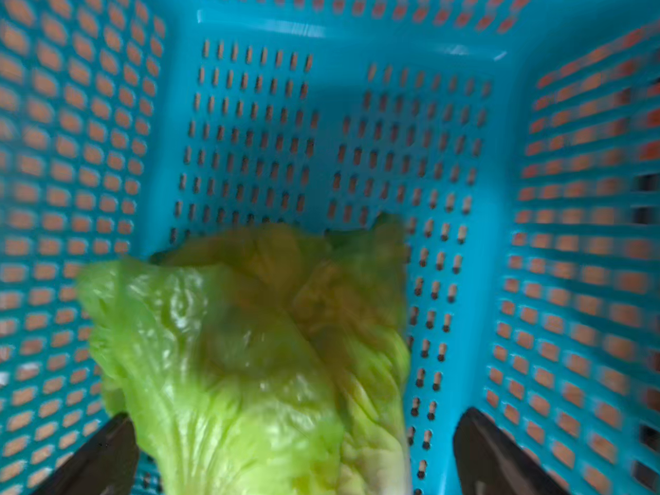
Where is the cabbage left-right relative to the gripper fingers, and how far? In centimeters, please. 3.4 centimeters left
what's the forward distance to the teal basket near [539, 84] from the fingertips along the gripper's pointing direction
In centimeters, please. 13.0 centimeters
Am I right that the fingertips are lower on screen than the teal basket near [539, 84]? yes
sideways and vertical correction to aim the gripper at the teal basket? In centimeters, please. 12.1 centimeters right and 6.8 centimeters up
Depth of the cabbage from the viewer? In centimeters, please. 13.3 centimeters
